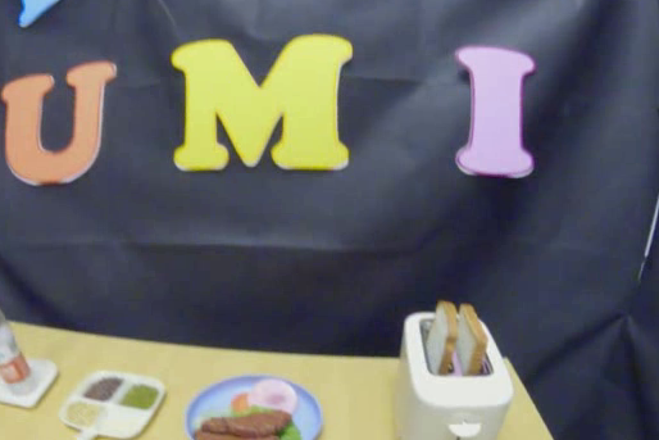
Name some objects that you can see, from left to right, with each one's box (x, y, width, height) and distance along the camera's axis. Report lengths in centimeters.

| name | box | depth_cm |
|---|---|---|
| colorful foam letter | [1, 60, 116, 125] | 68.4 |
| colorful foam letter | [172, 35, 181, 136] | 69.3 |
| brown meat | [199, 409, 92, 28] | 54.4 |
| bread slice | [426, 300, 33, 76] | 52.7 |
| colorful foam letter | [455, 46, 81, 131] | 73.1 |
| bread slice | [456, 304, 32, 72] | 51.3 |

